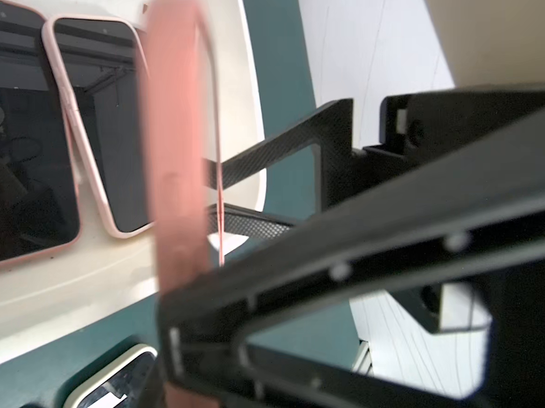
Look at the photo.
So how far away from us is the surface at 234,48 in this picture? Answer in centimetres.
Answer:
26.5
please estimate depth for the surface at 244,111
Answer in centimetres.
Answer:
26.9
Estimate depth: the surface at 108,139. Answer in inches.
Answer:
8.1
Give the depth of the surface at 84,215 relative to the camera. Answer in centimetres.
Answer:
19.4
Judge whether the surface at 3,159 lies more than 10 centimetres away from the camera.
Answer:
Yes
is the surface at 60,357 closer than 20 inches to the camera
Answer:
Yes
